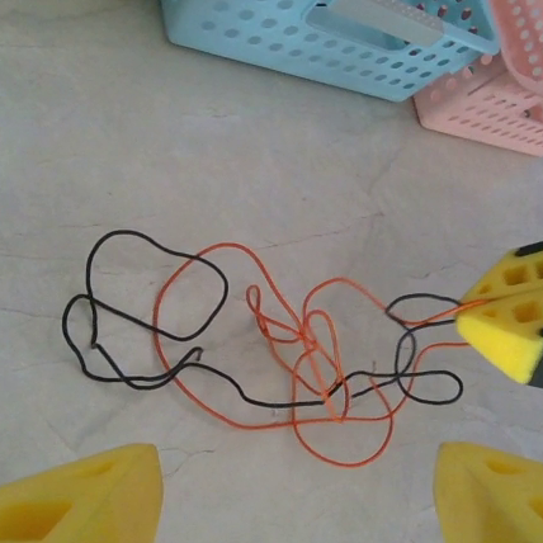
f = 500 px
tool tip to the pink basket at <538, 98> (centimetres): 36.3
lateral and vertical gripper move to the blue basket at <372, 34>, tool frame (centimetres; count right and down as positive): [4.7, -7.5]
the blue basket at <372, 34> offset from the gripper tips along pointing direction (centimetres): 26.0
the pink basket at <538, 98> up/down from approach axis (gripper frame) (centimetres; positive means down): -3.4
